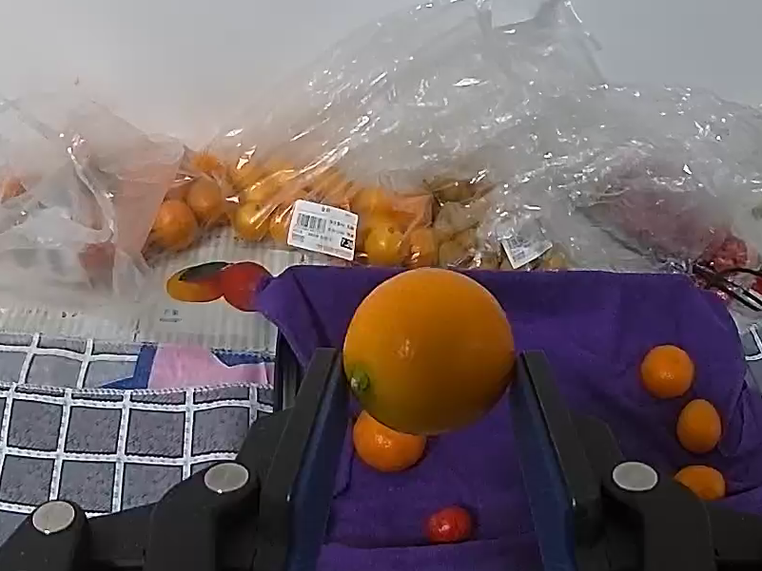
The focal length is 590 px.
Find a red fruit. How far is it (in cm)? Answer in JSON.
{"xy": [450, 524], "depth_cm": 28.0}
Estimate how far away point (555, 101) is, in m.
0.436
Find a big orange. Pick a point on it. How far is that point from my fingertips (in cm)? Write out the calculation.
Where the fingertips would meet: at (425, 370), depth ~ 13.1 cm
Big orange: at (429, 349), depth ~ 10.5 cm
Ahead = object depth - fingertip depth = 10.5 - 13.1 = -2.6 cm
Right of the fingertips ~ 0.1 cm
Down from the fingertips ~ -1.1 cm
Distance = sqrt(ahead**2 + right**2 + down**2) = sqrt((-2.6)**2 + 0.1**2 + (-1.1)**2) = 2.8 cm
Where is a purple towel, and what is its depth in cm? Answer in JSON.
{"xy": [593, 323], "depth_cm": 42.9}
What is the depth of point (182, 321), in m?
0.382
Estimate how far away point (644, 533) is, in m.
0.065
